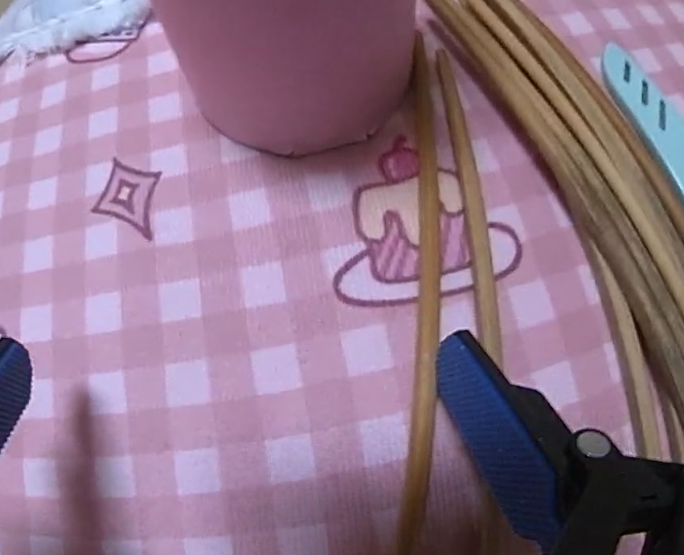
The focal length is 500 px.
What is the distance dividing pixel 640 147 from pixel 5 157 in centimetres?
23.6

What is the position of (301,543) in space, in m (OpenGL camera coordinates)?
(-0.007, -0.068, -0.114)

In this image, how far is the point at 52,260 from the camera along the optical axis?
140 millimetres

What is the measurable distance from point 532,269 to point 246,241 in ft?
0.28

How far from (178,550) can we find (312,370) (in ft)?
0.20

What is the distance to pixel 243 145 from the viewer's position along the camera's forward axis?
15.3 centimetres

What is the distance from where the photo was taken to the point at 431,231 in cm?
13.9

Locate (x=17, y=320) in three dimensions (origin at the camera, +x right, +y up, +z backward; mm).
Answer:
(-101, -17, -133)

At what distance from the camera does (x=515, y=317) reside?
5.23 inches

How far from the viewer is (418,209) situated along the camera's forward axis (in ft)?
0.47

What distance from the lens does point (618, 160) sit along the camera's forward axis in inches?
5.49

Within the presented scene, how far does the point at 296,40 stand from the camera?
10.8cm

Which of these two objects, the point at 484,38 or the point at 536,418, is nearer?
the point at 536,418

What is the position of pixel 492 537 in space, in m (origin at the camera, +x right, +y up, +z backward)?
(0.042, -0.068, -0.112)

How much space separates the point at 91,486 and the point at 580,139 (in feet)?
0.58

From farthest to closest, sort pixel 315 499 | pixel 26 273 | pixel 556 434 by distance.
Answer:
pixel 26 273 > pixel 315 499 > pixel 556 434

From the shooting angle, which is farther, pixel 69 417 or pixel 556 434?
pixel 69 417

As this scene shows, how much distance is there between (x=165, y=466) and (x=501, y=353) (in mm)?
93

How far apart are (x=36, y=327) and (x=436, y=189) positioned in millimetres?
130

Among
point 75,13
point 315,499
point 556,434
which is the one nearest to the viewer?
point 556,434

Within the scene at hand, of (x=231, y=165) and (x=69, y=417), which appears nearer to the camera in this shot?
(x=69, y=417)

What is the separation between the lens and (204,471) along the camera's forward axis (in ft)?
0.39

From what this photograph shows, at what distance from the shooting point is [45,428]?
0.399 ft
